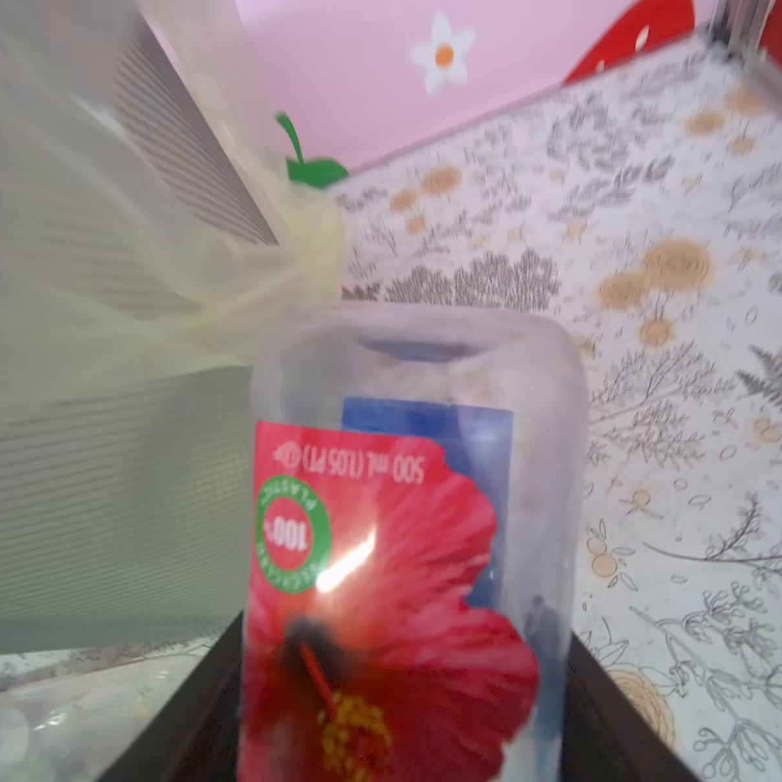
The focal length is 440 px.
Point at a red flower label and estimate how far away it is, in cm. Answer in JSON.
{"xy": [389, 677], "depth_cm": 6.3}
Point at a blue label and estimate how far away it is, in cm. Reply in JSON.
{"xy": [472, 433], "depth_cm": 6.2}
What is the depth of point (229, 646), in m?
0.079
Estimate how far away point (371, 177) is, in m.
0.474
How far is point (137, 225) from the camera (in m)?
0.104
